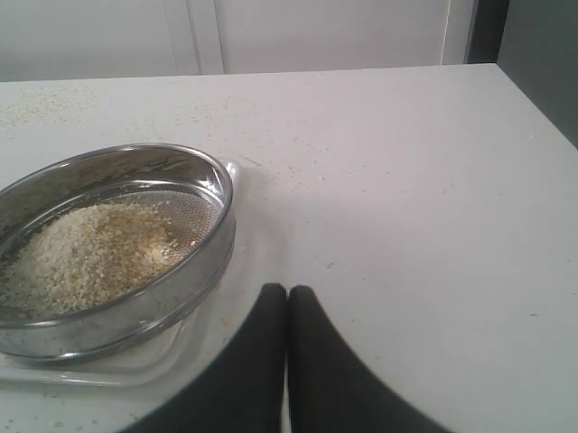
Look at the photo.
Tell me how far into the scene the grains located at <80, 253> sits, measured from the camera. approximately 367mm
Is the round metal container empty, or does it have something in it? It has a heap of pale brown grains in it.
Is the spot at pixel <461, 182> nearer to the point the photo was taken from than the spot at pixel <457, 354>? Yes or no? no
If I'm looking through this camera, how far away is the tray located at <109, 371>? approximately 300mm
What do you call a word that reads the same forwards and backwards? It is called a palindrome.
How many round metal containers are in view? One
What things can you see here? A metal bowl or strainer of grains, a pale tray, a white surface and a dark gripper
